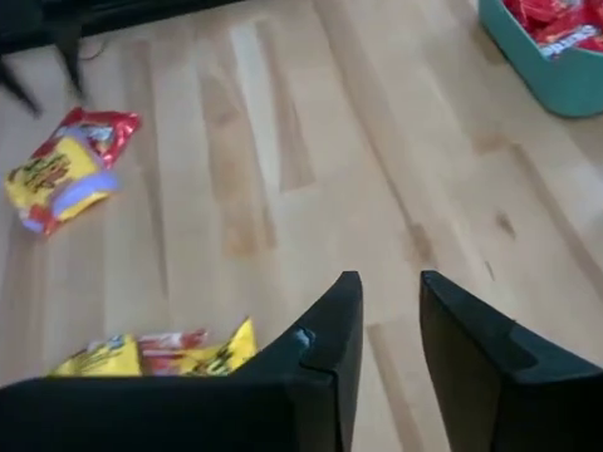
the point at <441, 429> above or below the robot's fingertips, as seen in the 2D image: below
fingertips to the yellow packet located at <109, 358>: 9.4in
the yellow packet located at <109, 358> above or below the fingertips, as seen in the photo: below
